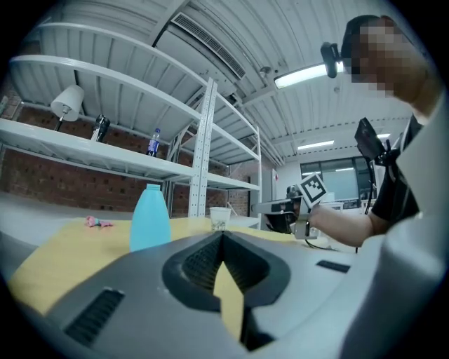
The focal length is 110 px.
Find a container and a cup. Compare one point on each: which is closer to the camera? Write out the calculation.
Container: at (149, 217), depth: about 14.6 cm
Cup: at (220, 218), depth: about 32.4 cm
Compare the depths: 14.6 < 32.4
Answer: container
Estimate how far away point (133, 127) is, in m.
0.761
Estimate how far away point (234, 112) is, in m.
1.099
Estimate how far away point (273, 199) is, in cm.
206.0
